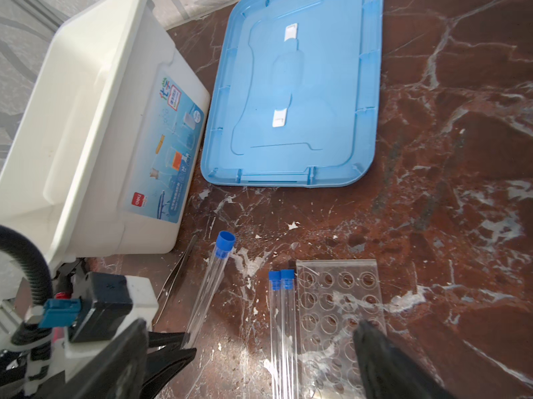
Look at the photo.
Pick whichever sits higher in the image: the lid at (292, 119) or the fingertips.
the lid at (292, 119)
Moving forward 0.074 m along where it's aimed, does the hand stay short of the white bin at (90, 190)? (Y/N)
Y
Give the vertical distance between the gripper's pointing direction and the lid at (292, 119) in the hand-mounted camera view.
up: 0.040 m
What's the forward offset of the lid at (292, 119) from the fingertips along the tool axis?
0.268 m
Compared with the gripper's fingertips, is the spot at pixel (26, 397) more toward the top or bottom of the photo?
bottom
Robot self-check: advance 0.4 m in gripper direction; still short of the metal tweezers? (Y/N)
N
